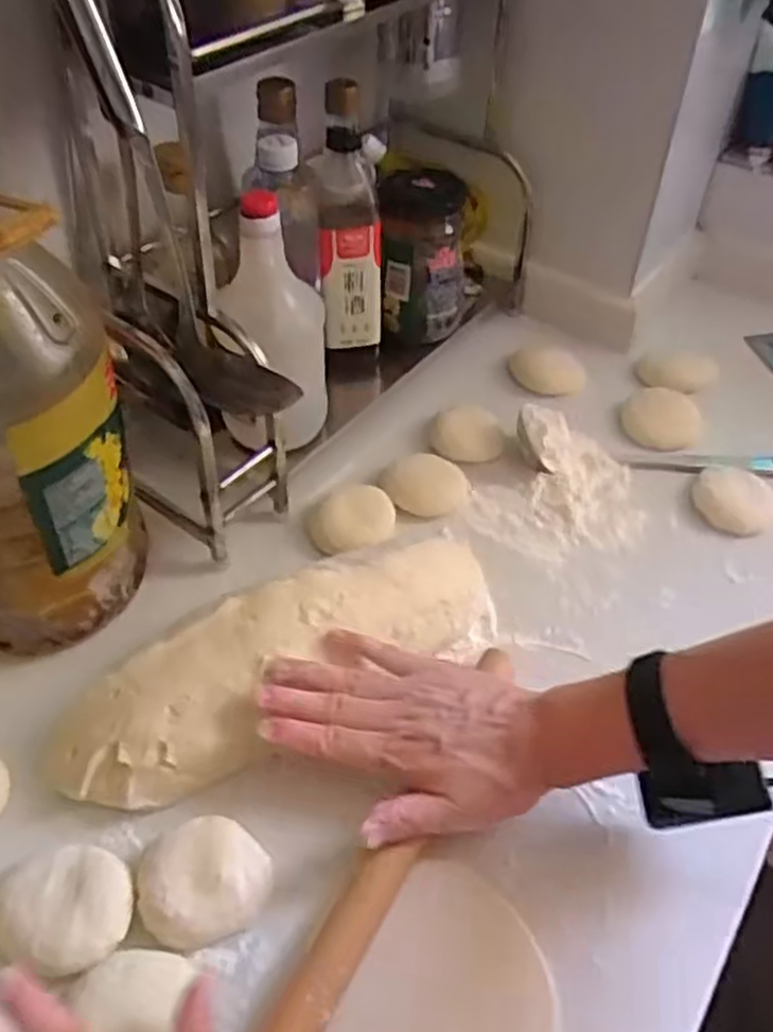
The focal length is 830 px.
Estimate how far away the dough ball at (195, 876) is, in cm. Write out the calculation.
Edges: (134, 884), (272, 884)
Physical span ≈ 7.9 cm
Span in the image = 272 - 134 = 138 px
Distance = focal length · physical span / span in the image = 830 · 7.9 / 138 = 47.5 cm
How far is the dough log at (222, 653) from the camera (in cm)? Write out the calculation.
Edges: (48, 779), (481, 566)
Physical span ≈ 32.6 cm
Span in the image = √((481 - 48)² + (779 - 566)²) = 483 px
Distance = focal length · physical span / span in the image = 830 · 32.6 / 483 = 56.0 cm
